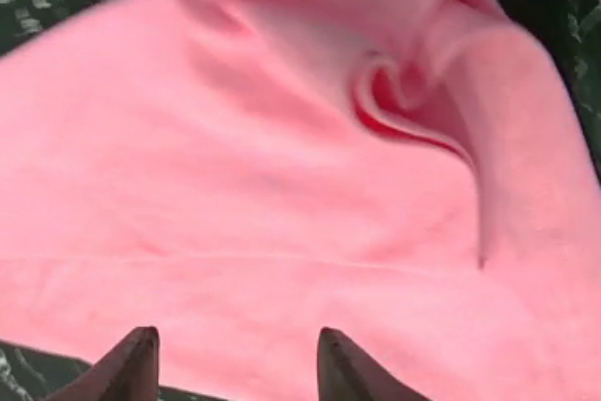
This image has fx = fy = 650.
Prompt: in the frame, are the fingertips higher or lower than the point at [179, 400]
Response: higher

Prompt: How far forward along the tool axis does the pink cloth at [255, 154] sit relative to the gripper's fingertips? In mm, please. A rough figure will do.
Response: 112

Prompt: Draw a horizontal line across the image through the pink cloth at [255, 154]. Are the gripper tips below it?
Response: yes

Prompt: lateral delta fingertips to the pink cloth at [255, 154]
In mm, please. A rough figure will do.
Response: right: 6

